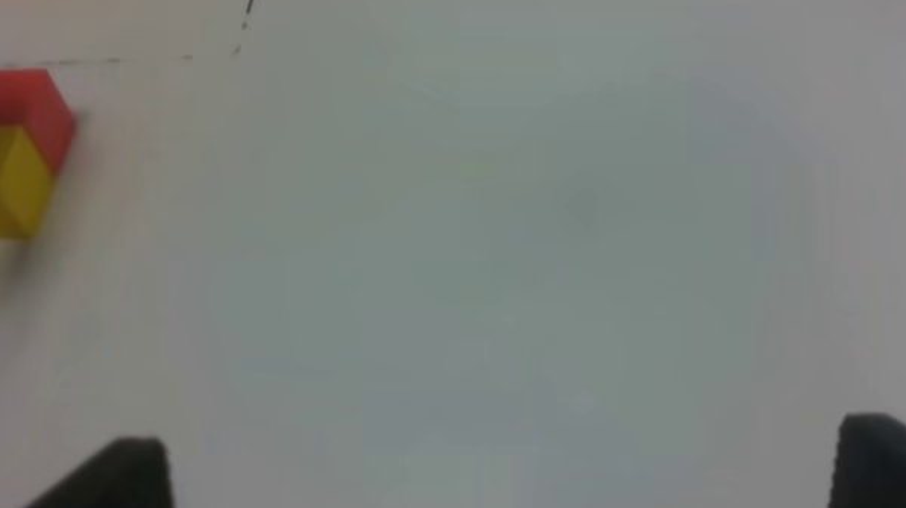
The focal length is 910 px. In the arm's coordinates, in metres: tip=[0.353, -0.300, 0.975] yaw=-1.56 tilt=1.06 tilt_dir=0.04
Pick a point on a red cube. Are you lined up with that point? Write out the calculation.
Red cube: pixel (28, 100)
Going straight down, the gripper lands: below the picture
Offset right in the picture ≈ -0.219 m
Offset up in the picture ≈ 0.282 m
Picture right, in the arm's axes = (cos(yaw), sin(yaw)) = (cos(-1.56), sin(-1.56)) = (0.011, -1.000)
Picture up, in the arm's axes = (-sin(yaw), cos(yaw)) = (1.000, 0.011)
Move = offset right * picture right + offset up * picture up = -0.219 * (0.011, -1.000) + 0.282 * (1.000, 0.011) = (0.280, 0.222) m
Target = tip + move = (0.353, -0.300) + (0.280, 0.222) = (0.633, -0.078) m
Length of the move = sqrt(0.280^2 + 0.222^2) = 0.357 m
Lined up (within 0.02 m)? 0.357 >= 0.02, so no
